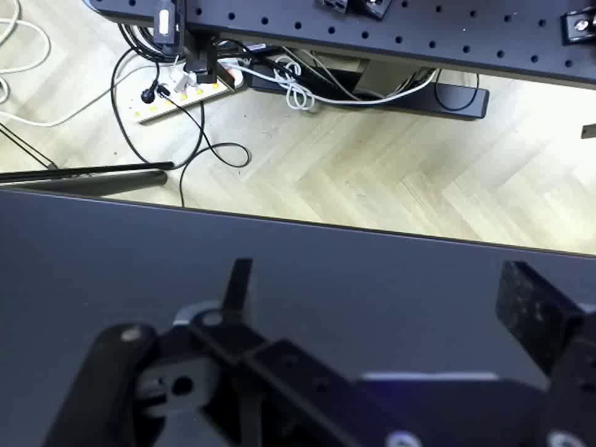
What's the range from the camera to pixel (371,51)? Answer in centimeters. 43.5cm or so.
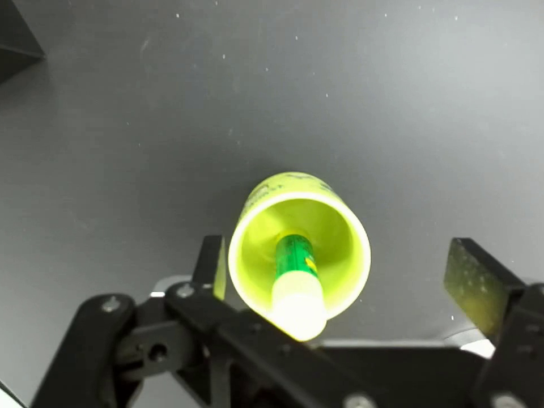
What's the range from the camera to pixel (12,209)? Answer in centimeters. 34.8cm or so.
